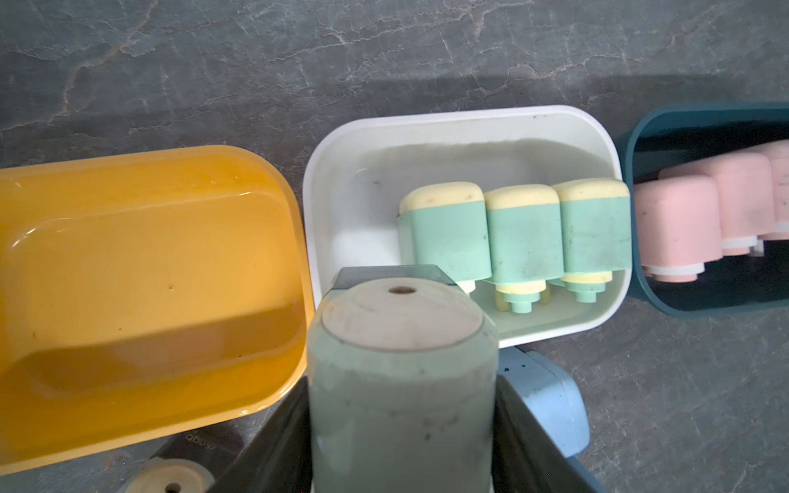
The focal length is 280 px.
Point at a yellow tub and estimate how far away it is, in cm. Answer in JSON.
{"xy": [157, 295], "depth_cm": 22.7}
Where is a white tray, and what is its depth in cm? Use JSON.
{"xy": [538, 144], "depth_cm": 25.1}
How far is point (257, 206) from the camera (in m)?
0.239
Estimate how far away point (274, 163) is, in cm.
24.5
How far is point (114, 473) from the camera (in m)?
0.221
